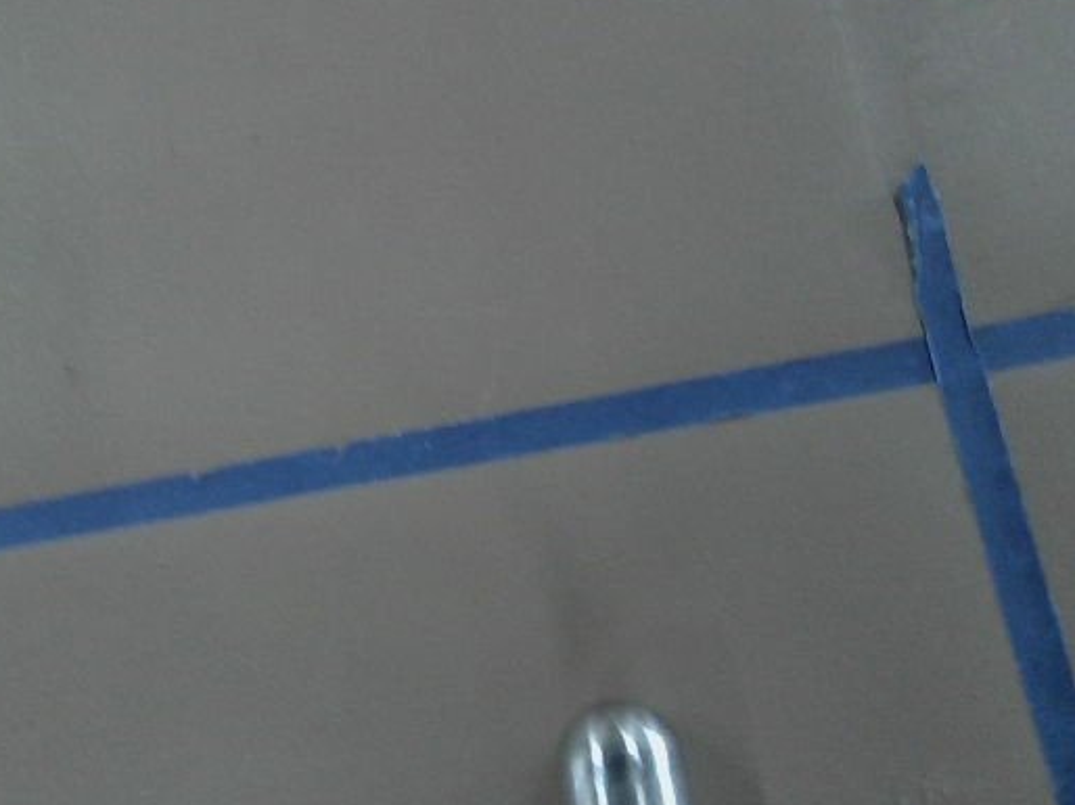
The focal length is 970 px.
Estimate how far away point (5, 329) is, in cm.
23.8
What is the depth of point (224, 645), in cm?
21.4
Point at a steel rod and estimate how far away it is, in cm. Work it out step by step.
Pixel: (626, 799)
Endpoints: (568, 799), (684, 785)
Apparent size = sqrt((684 - 568)**2 + (799 - 785)**2) = 117 px
Physical size ~ 2.3 cm
Depth = focal length * physical size / apparent size = 970 * 2.3 / 117 = 19.1 cm
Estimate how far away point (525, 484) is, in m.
0.211
